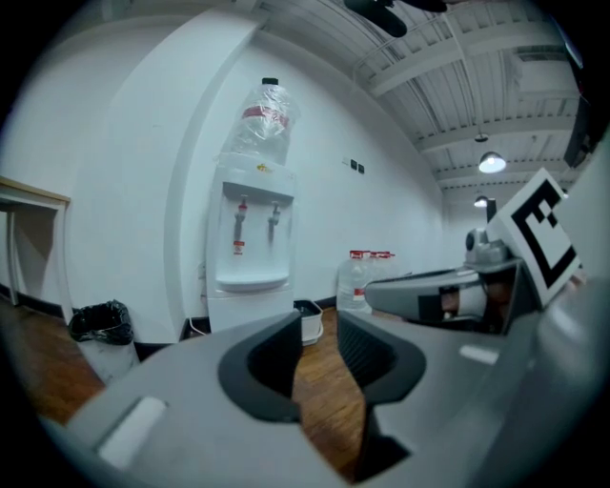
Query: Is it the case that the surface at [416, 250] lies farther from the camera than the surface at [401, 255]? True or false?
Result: true
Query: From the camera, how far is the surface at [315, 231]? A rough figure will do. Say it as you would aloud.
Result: one hundred four centimetres
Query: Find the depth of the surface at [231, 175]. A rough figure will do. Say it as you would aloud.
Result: thirty-six centimetres
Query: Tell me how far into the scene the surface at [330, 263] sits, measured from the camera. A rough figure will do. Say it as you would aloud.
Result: one hundred eleven centimetres
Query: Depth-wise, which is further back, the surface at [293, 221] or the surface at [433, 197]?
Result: the surface at [433, 197]
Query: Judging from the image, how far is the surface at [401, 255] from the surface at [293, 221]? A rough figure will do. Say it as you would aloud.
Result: one hundred ninety-seven centimetres
